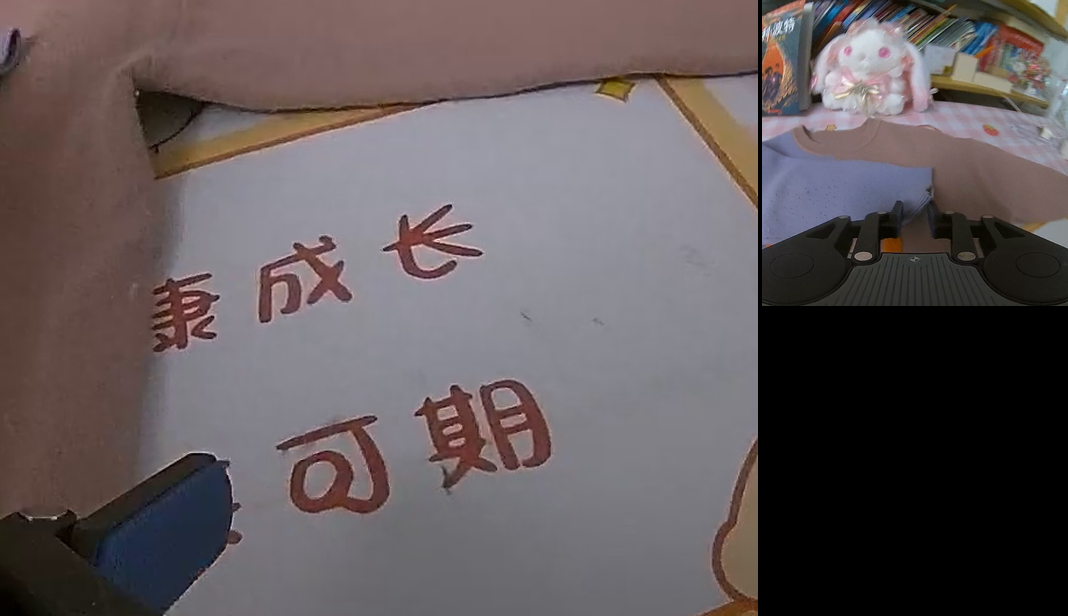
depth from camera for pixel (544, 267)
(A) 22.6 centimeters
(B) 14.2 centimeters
A
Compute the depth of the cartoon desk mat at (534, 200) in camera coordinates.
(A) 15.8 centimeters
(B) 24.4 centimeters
B
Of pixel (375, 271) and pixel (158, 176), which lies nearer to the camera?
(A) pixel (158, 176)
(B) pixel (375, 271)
B
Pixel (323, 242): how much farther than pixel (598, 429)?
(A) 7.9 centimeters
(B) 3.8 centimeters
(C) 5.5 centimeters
C
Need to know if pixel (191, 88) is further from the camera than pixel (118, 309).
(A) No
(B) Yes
B
